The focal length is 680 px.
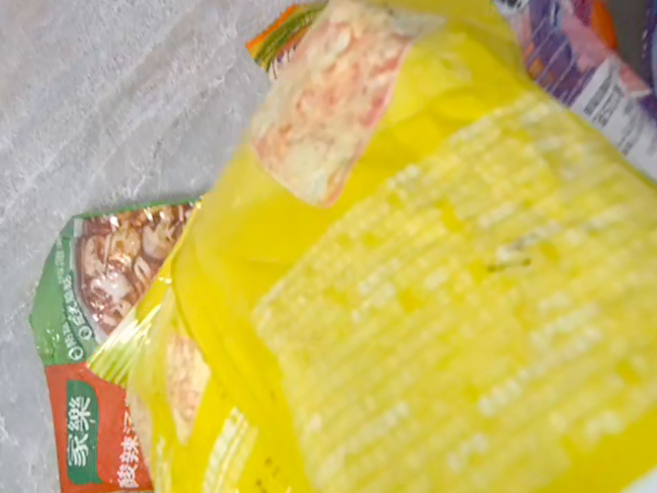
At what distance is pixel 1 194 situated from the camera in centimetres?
37.5

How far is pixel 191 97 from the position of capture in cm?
31.6

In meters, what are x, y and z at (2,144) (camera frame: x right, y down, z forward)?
(-0.172, -0.050, 0.378)

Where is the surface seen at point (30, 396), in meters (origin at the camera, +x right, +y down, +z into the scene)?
(-0.145, 0.070, 0.346)

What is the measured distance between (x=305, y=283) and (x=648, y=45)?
0.16 meters

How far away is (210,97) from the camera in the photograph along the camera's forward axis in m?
0.31

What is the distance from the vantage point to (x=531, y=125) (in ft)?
0.30

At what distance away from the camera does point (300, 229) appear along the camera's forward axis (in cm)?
10.4

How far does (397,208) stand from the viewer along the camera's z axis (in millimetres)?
95

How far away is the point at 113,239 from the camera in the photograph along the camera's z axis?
0.32 m

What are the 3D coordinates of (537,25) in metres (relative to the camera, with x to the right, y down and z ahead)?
(0.054, -0.053, 0.174)

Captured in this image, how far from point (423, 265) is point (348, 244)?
0.01 m

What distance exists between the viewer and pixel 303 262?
0.332 ft

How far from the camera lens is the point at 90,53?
1.155ft
